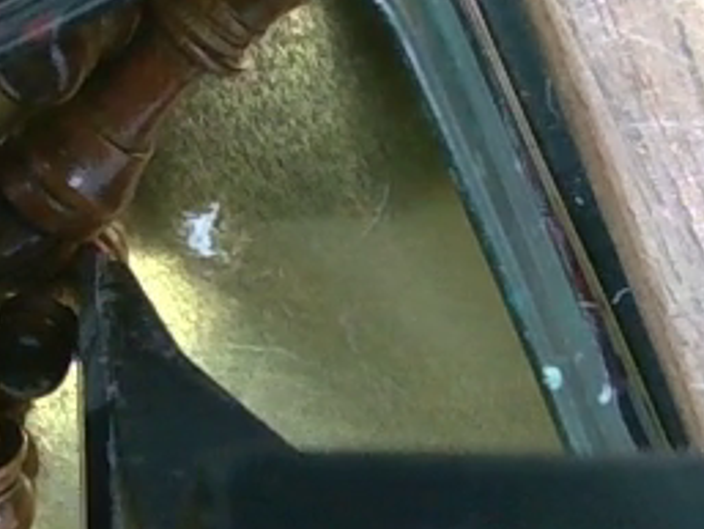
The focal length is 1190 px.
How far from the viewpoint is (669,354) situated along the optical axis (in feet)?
0.46

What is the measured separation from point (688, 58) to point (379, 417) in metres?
0.07

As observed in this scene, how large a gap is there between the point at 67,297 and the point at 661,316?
69mm

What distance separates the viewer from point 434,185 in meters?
0.15

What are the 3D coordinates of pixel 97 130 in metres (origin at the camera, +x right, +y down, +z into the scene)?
(-0.030, -0.015, 0.136)

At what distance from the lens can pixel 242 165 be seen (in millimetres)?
155

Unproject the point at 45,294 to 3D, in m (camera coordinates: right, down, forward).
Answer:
(-0.039, 0.004, 0.149)

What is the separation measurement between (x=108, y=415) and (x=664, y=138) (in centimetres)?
6.4

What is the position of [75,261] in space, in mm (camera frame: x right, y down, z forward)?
(-35, 0, 147)

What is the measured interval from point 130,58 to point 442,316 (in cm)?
5.6

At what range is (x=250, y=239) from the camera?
16.0 centimetres

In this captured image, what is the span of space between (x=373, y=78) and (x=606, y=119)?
32 mm

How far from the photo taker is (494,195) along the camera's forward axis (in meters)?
0.10

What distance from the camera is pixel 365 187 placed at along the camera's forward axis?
0.15 meters

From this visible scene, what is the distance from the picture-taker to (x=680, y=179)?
0.13m

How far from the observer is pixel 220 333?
0.17 metres

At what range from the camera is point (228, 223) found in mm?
159
